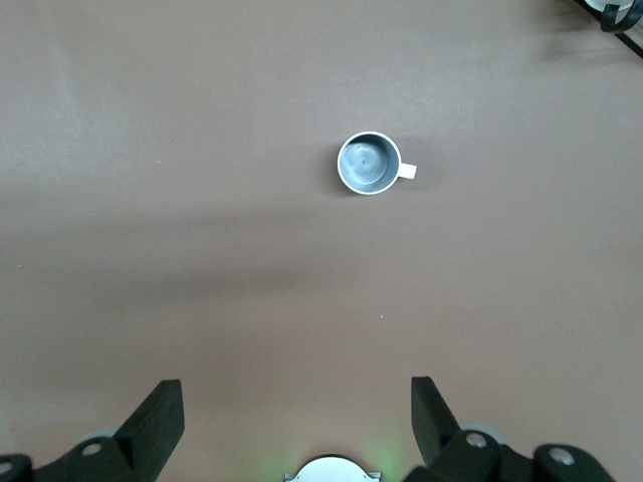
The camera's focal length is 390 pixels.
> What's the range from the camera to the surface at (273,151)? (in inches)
It's 23.9 inches away.
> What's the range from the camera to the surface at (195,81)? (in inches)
It's 23.1 inches away.
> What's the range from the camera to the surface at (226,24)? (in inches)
It's 22.3 inches away.
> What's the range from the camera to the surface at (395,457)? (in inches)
It's 28.8 inches away.
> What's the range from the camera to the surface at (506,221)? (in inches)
It's 24.2 inches away.
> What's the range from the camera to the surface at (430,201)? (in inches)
It's 24.2 inches away.
